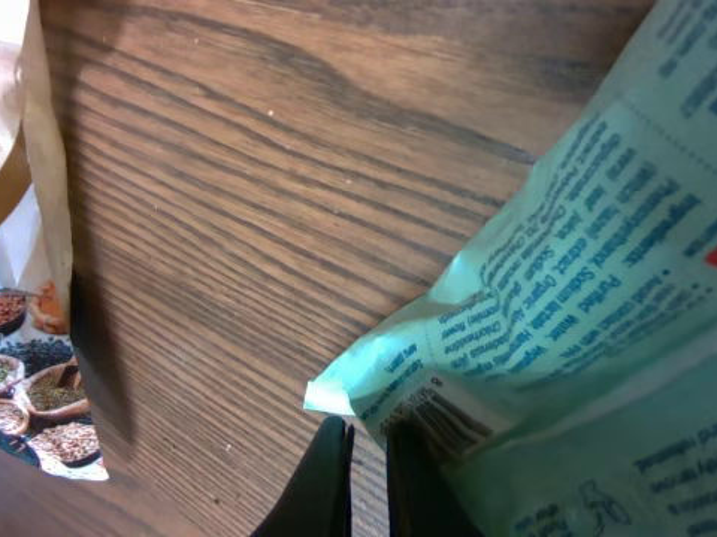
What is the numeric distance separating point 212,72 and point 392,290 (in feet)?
0.206

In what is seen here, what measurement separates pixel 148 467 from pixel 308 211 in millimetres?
124

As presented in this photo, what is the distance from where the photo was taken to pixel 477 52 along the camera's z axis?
78 millimetres

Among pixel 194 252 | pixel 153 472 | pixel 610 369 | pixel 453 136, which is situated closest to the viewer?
pixel 610 369

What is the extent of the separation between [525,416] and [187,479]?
0.432 ft

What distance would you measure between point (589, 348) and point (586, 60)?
43mm

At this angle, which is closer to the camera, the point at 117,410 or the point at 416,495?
the point at 416,495

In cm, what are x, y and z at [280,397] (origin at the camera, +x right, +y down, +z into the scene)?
(-2.0, 3.3, 12.7)

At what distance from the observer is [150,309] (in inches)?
5.77

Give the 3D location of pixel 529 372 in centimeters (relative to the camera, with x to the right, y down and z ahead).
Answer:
(2.4, 1.5, 6.6)

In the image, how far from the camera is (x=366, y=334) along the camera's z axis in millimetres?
97

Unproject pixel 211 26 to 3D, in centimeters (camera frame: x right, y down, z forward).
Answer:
(-3.2, -5.3, 10.6)

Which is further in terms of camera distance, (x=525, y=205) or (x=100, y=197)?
(x=100, y=197)

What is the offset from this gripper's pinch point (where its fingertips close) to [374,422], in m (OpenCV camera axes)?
(-0.002, -0.004, -0.001)

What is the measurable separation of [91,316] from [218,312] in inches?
2.47

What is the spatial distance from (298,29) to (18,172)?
0.088m

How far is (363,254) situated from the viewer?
100 mm

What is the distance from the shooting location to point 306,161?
0.334ft

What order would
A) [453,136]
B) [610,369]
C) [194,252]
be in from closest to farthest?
1. [610,369]
2. [453,136]
3. [194,252]

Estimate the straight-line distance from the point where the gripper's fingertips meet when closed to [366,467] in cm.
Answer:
2.6

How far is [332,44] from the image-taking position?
0.300ft

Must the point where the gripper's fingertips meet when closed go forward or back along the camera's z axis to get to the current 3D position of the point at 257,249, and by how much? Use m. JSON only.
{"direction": "forward", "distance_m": 0.021}

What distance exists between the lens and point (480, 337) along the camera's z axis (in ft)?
0.232

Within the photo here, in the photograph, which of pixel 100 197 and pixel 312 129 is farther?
pixel 100 197

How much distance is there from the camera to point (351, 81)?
0.300 feet

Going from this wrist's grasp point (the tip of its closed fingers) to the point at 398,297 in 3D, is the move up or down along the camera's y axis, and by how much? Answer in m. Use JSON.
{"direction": "up", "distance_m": 0.028}

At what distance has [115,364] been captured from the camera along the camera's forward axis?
166mm
